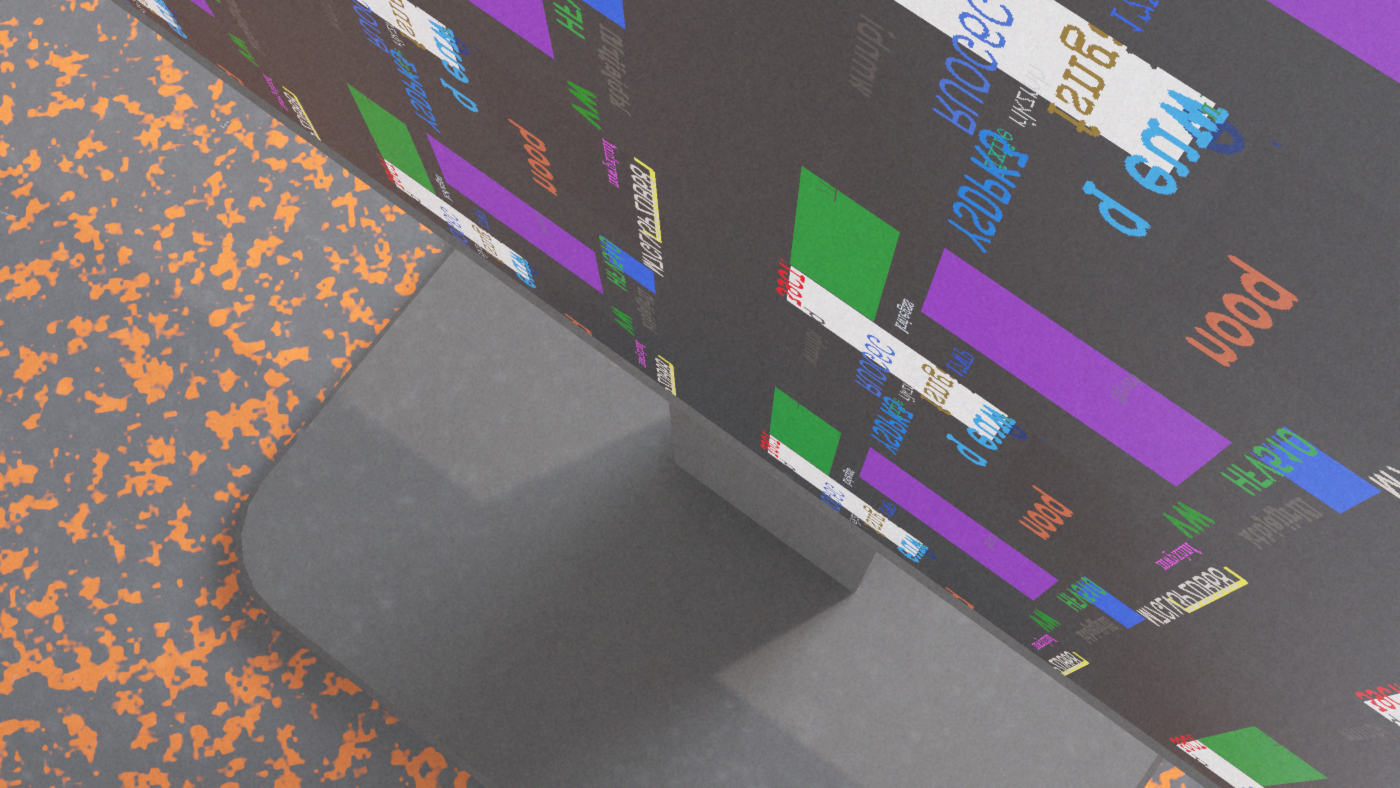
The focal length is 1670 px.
In this picture, how far from the camera is the spot at pixel column 1323, row 232? Roughly is fine. Don't use digits.
Twelve centimetres

What's the camera depth reading for the spot at pixel column 510, row 568? Roughly is fine. Don't use digits.
Forty-one centimetres

Looking at this photo, is the spot at pixel column 1177, row 456 farther from the camera than the spot at pixel column 145, row 557? (Y/N)
N

Report the depth value at the spot at pixel column 619, row 662. Roughly is fine. Don't use digits.
Forty-one centimetres

how far is it the spot at pixel column 1323, row 232 to the spot at pixel column 1177, row 456
Roughly is fine. Don't use digits.
Six centimetres

The spot at pixel column 1074, row 417 is how far from the camera? Roughly is fine. Don't use digits.
Eighteen centimetres

Distance from the spot at pixel column 510, row 568 to the spot at pixel column 274, row 528? Roughly is fine. Don't use digits.
Six centimetres

depth of the spot at pixel column 274, row 528
Roughly is fine. Don't use digits.
Forty-two centimetres

